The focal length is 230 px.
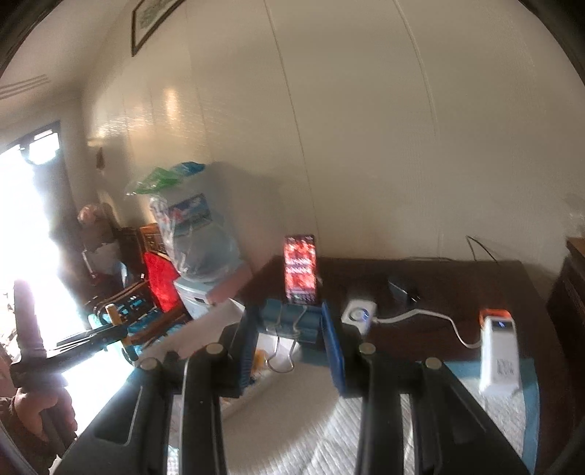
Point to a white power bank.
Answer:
[499, 353]

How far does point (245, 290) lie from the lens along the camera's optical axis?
64.5cm

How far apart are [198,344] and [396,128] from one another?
0.730 m

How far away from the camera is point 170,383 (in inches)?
2.47

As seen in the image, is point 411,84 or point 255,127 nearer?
point 411,84

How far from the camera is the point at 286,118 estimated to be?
0.616 m

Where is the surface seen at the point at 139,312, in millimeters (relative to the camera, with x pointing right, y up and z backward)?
(-1059, -466, -1269)

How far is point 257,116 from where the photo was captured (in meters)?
0.654

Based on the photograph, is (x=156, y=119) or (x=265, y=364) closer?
(x=265, y=364)

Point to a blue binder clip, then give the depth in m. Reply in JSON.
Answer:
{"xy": [289, 322], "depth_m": 0.122}

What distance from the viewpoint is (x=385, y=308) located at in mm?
452

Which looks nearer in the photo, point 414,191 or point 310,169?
point 414,191

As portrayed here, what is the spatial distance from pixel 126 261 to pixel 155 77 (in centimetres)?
144.3

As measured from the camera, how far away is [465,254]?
20.63 inches

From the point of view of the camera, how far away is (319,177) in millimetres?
659

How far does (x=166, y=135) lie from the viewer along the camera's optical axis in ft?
2.914

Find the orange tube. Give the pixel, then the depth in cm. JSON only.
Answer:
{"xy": [113, 315], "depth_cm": 21.3}

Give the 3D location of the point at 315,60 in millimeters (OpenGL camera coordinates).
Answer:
(71, 535, -483)

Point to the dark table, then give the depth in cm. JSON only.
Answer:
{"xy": [457, 285], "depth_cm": 43.7}

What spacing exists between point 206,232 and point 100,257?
5.524 feet

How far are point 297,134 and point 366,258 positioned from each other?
0.447m
